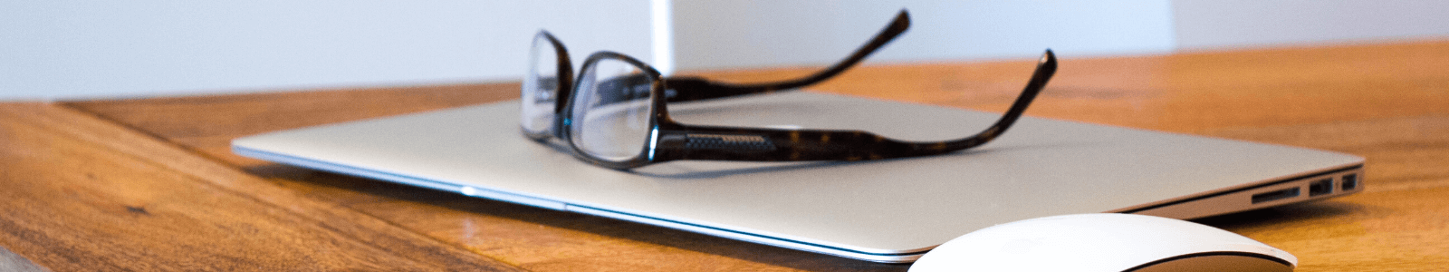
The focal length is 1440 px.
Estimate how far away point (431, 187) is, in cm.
49.2
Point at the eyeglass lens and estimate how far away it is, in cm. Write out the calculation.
Position in the image: (612, 111)
Edge pixels: (608, 160), (616, 60)
Span in the image = sqrt((616 - 608)**2 + (160 - 60)**2) = 100 px
True span ~ 3.5 cm
Depth = focal length * true span / span in the image = 1440 * 3.5 / 100 = 50.4 cm
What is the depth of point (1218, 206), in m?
0.43
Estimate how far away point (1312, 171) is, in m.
0.45
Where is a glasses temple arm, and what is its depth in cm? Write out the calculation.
Position in the image: (830, 139)
Edge pixels: (654, 160), (1025, 111)
Span in the image = sqrt((1025 - 654)**2 + (160 - 111)**2) = 374 px
True span ~ 12.3 cm
Depth = focal length * true span / span in the image = 1440 * 12.3 / 374 = 47.4 cm
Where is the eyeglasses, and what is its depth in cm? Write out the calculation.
Position in the image: (651, 136)
Edge pixels: (525, 106), (1016, 119)
Span in the image = sqrt((1016 - 525)**2 + (119 - 106)**2) = 491 px
True span ~ 17.1 cm
Depth = focal length * true span / span in the image = 1440 * 17.1 / 491 = 50.2 cm
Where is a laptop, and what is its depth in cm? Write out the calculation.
Position in the image: (832, 187)
Edge pixels: (232, 143), (1362, 187)
Span in the image = sqrt((1362 - 232)**2 + (187 - 143)**2) = 1131 px
True span ~ 35.7 cm
Depth = focal length * true span / span in the image = 1440 * 35.7 / 1131 = 45.5 cm
